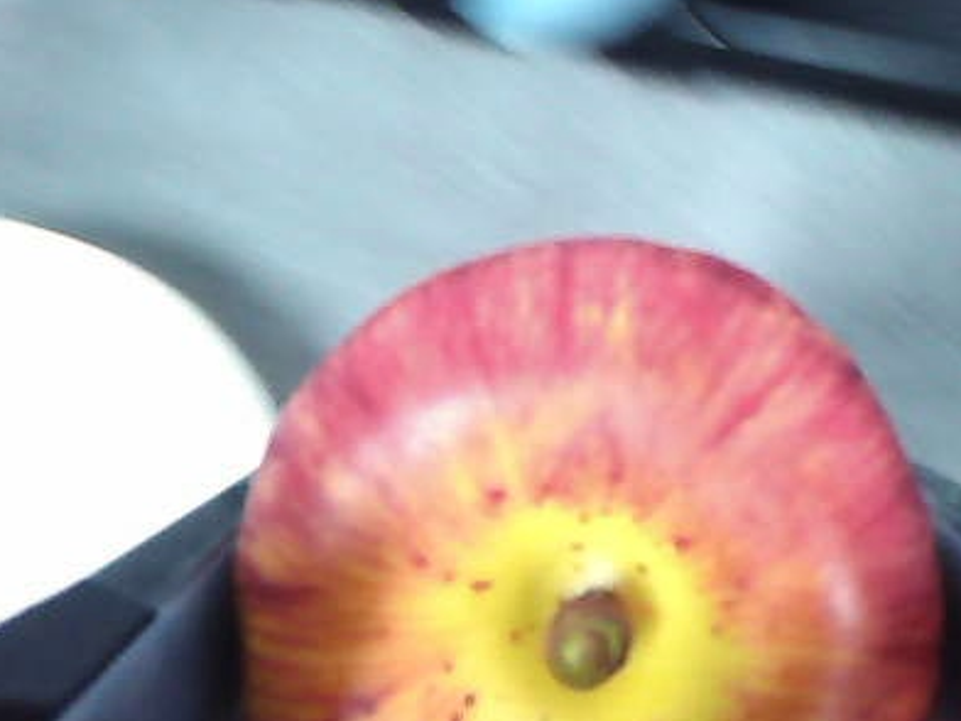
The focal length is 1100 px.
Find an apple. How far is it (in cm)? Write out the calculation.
Location: (587, 511)
Edges: (238, 548), (932, 544)
Span in the image = √((932 − 238)² + (548 − 544)²) = 694 px
True span ≈ 6.1 cm
Distance from the camera = focal length × true span ÷ span in the image = 1100 × 6.1 ÷ 694 = 9.7 cm
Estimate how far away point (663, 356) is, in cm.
9.3
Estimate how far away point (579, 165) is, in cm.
28.2
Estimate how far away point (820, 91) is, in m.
0.28
